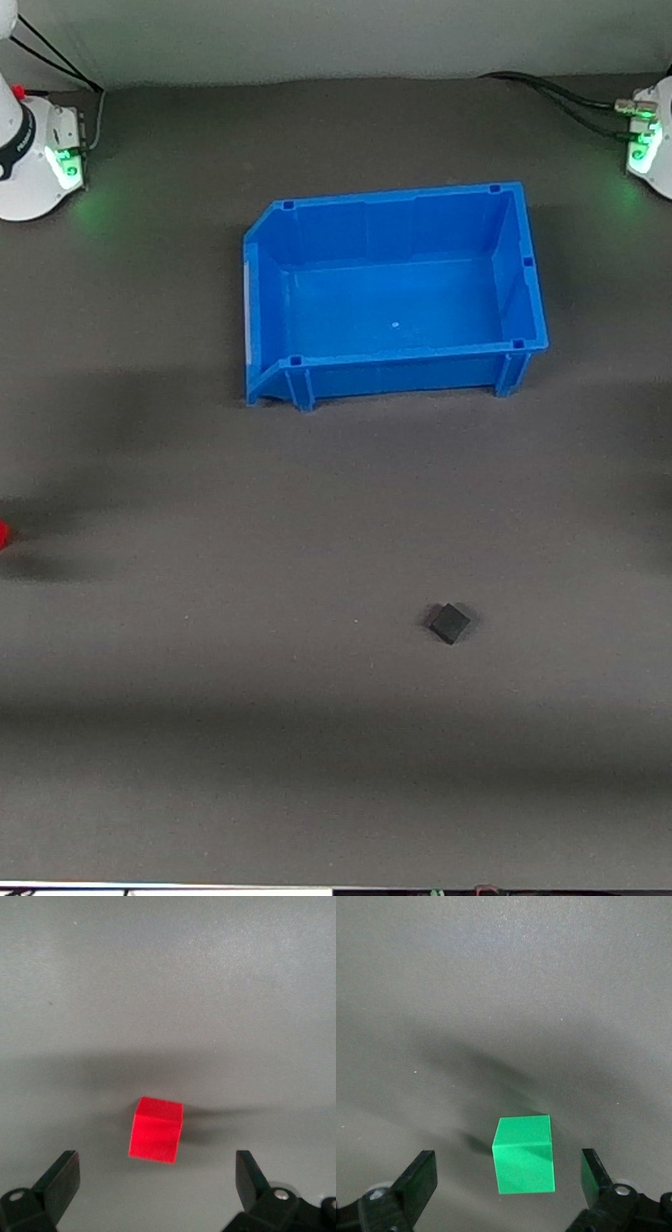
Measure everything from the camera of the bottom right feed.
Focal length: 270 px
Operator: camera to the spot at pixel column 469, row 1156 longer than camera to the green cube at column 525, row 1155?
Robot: Yes.
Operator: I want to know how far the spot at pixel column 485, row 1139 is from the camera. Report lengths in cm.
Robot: 19.6
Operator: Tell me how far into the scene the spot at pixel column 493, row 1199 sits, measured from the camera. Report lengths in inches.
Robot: 8.3
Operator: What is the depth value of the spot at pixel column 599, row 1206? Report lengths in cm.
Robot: 9.2
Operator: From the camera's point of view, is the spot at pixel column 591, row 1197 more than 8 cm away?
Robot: Yes.
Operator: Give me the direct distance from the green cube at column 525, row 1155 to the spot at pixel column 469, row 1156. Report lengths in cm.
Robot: 5.9
